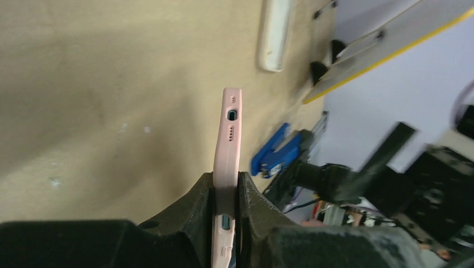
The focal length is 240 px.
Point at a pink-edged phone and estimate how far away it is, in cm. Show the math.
Pixel: (226, 157)
Opposite edges: (213, 177), (237, 178)
Size in the image = √((237 − 213)² + (178 − 177)²) = 24 px
Actual size ≈ 1.2 cm
Distance from the camera = focal length × actual size / size in the image = 240 × 1.2 / 24 = 12.0 cm
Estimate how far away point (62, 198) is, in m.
0.151
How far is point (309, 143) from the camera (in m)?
0.452
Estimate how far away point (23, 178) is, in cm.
13.1
